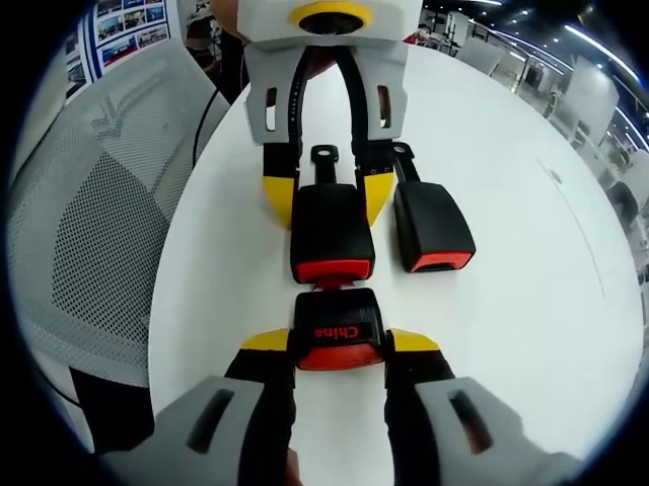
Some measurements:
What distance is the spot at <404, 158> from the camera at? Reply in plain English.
It's roughly 19 centimeters from the lens.
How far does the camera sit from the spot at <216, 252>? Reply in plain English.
16 centimeters.
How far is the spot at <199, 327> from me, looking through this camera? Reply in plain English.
Looks like 12 centimeters.
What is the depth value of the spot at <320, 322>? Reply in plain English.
11 centimeters.
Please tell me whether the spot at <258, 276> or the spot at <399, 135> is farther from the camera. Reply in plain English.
The spot at <258, 276>, it's more distant.
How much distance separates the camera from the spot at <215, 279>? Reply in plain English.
The camera is 14 centimeters from the spot at <215, 279>.
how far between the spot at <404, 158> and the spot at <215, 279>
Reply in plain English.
Around 20 centimeters.
